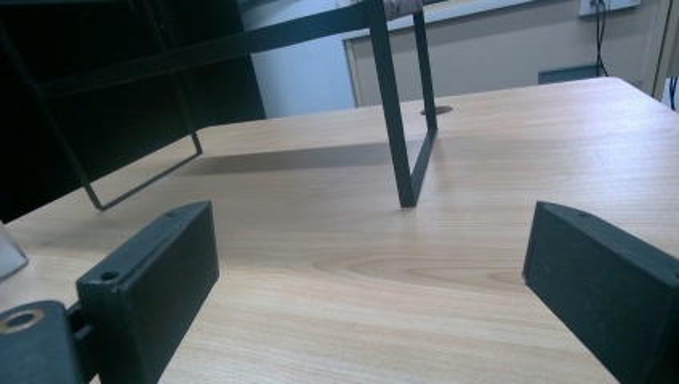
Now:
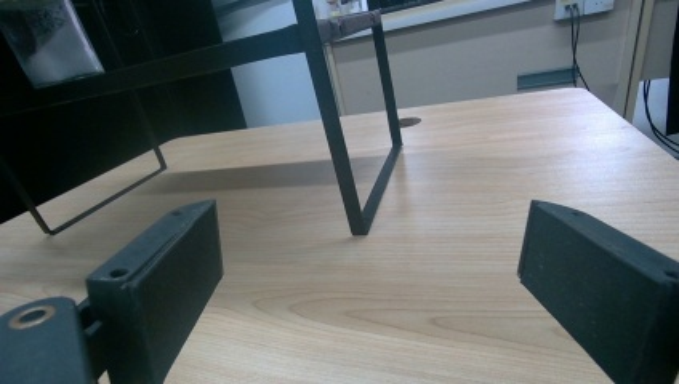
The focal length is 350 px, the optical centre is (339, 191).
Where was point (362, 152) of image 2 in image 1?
hidden
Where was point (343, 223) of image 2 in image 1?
[390, 196]
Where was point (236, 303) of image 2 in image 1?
[296, 264]
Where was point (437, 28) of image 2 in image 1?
[459, 23]
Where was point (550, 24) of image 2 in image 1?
[574, 20]
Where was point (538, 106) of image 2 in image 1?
[571, 94]
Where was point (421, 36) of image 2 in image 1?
[442, 31]
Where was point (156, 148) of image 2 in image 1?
[193, 133]
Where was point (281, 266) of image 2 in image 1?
[334, 233]
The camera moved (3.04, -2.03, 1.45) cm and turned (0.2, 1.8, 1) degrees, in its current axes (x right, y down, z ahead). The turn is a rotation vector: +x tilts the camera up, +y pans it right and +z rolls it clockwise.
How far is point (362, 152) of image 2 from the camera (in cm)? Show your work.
In image 1: hidden, so can't triangulate
Depth by eye ≈ 43.5 cm
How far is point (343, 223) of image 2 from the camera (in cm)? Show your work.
In image 1: (390, 196)
Lens distortion: small
Without the rotation = (390, 196) rotated by (-0.2, -1.8, -1) degrees = (379, 196)
Parallax in x = 379 - 343 = 36 px
Pixels from centre = 379 - 339 = 40 px
Depth = (focal length * move right - pixels from centre * move ahead) / parallax = (350 * 3.04 - 40 * 1.45) / 36 = (1064 - 58) / 36 = 1006 / 36 = 27.9 cm
